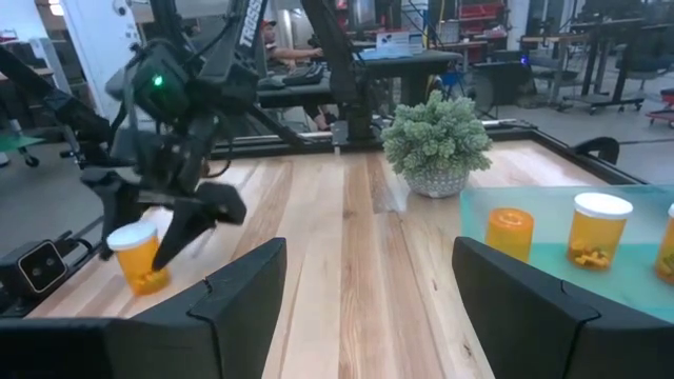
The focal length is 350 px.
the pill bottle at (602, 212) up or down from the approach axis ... down
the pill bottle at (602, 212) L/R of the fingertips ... right
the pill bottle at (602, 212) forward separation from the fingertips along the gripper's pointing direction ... 0.20 metres
